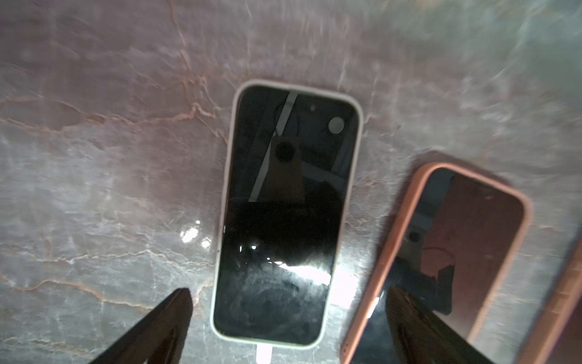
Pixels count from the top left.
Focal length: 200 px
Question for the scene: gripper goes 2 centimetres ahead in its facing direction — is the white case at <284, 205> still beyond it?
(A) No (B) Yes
(B)
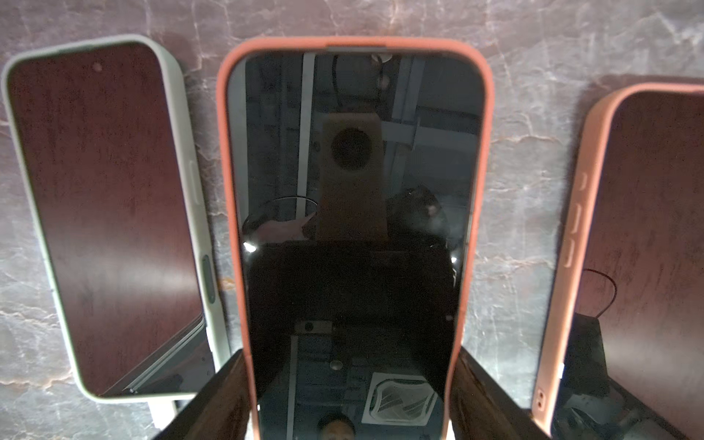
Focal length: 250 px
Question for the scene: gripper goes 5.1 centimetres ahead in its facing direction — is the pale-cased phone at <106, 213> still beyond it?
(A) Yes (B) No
(B)
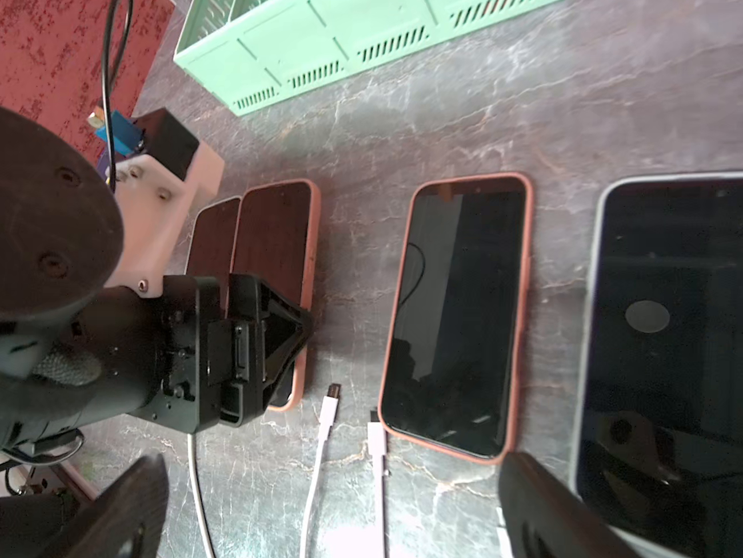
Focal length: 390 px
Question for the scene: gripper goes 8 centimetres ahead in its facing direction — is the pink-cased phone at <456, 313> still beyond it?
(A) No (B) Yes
(B)
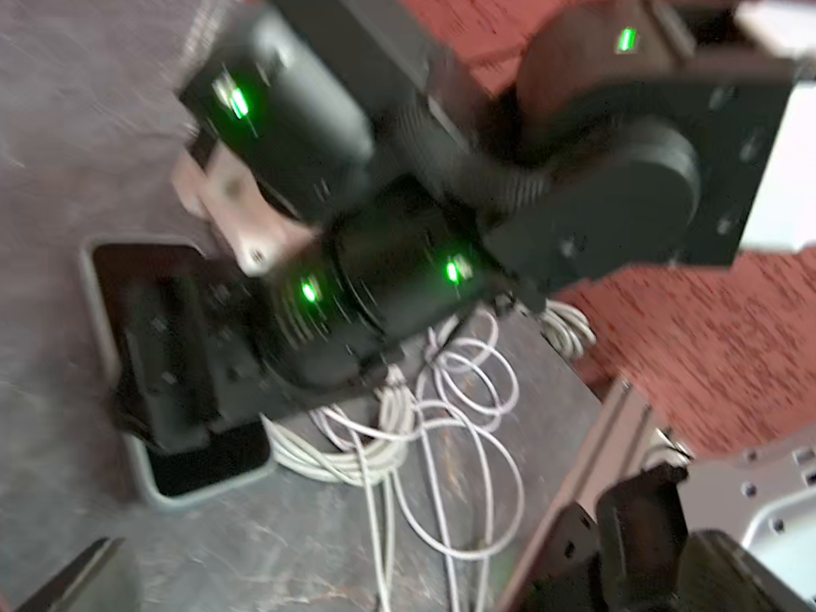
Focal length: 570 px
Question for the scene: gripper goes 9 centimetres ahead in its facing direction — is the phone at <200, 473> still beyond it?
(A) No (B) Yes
(B)
